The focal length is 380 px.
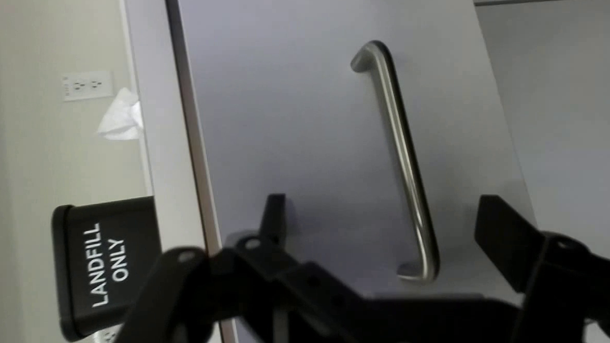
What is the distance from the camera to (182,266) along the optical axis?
4.13 inches

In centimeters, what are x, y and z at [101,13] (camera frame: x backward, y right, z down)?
(-99.7, -53.4, -41.4)

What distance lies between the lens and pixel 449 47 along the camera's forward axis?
0.21 metres

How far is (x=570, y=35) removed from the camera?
1.877 feet

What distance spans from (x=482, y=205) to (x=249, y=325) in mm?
105

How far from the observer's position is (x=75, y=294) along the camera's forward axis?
512mm

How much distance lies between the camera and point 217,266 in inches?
4.50

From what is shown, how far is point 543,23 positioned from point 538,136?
0.598 feet

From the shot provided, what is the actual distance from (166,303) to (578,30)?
712mm

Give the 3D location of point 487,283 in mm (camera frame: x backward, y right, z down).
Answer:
(-183, 88, 54)

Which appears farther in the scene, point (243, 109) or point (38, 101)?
point (38, 101)

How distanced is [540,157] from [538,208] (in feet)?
0.23

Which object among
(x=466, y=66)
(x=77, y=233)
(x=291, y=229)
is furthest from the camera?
(x=77, y=233)

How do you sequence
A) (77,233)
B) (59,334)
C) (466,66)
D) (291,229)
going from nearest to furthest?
(291,229) → (466,66) → (77,233) → (59,334)

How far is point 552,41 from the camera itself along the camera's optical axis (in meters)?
0.56

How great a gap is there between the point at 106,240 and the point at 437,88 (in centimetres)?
50.2

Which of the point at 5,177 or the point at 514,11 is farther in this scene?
the point at 5,177

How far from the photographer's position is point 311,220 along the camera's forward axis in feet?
0.58

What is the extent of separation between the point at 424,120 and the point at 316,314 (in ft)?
0.46

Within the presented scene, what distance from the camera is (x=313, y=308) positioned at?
8.3 centimetres

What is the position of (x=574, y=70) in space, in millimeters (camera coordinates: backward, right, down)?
(-562, 401, -151)

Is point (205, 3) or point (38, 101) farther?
point (38, 101)

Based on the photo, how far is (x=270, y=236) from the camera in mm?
126
